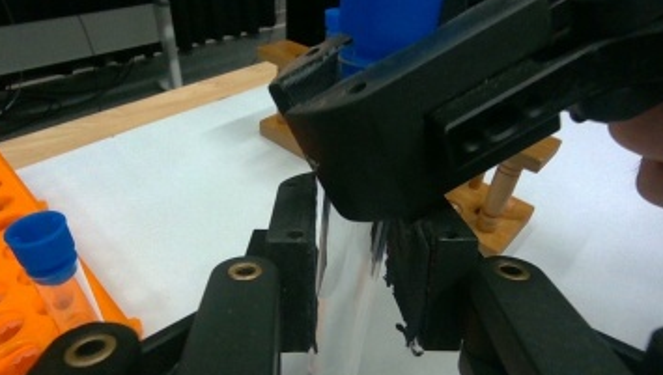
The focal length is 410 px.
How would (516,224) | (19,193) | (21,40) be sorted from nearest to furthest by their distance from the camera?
(19,193) < (516,224) < (21,40)

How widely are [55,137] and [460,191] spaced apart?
0.399 meters

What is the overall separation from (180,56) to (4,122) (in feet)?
3.042

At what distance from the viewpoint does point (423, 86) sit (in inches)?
2.37

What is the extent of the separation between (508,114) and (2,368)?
19.7 centimetres

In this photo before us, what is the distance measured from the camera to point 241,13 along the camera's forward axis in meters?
2.412

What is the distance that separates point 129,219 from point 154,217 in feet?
0.055

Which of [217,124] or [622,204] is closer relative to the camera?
[622,204]

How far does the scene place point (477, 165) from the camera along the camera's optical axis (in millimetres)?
71

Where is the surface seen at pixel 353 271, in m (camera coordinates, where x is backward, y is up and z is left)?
(-0.085, -0.018, -0.005)

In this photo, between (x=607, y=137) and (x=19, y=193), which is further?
(x=607, y=137)

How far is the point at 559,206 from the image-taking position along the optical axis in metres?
0.338

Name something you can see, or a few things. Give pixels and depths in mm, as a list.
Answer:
- tube (344, 297): 89 mm

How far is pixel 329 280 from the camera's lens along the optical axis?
8.7 centimetres

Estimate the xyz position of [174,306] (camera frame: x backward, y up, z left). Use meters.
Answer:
(-0.234, -0.071, 0.093)

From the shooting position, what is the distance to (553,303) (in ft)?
0.202

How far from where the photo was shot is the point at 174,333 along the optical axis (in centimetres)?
6.6

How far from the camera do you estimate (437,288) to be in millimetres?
72
